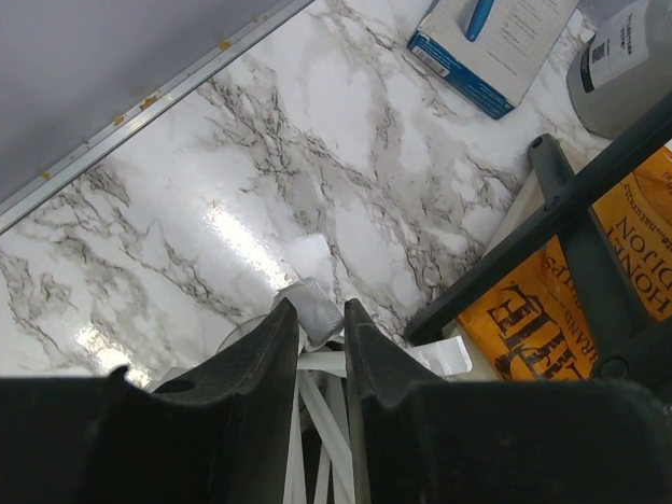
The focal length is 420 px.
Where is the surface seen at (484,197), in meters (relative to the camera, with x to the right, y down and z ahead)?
(0.141, -0.052, 0.401)

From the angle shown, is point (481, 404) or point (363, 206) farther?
point (363, 206)

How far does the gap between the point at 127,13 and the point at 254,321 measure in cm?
23.2

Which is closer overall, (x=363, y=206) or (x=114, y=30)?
(x=114, y=30)

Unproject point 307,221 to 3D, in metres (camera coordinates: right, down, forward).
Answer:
(-0.024, -0.026, 0.364)

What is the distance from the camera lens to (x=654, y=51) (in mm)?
346

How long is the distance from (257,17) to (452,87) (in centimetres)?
19.1

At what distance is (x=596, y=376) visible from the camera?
0.170 meters

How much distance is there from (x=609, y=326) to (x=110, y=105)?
36.5 centimetres

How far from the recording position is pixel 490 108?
39.8 centimetres

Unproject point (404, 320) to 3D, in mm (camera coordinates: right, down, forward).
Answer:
(61, 61, 374)

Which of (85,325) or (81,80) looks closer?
(81,80)

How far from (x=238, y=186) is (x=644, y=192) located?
367mm

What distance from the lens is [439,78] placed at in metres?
0.402

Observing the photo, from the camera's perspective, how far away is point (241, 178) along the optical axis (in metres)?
0.354

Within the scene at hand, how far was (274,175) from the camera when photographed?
36.0 cm

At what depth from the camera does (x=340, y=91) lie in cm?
37.9

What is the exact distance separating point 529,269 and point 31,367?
0.393 metres

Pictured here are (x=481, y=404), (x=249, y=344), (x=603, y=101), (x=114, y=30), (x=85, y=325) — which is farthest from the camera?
(x=603, y=101)

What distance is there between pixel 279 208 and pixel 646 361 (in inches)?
10.76

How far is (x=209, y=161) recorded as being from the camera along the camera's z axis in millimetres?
350

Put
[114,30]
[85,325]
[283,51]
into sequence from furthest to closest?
[283,51], [85,325], [114,30]

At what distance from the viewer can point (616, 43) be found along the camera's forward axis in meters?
0.377
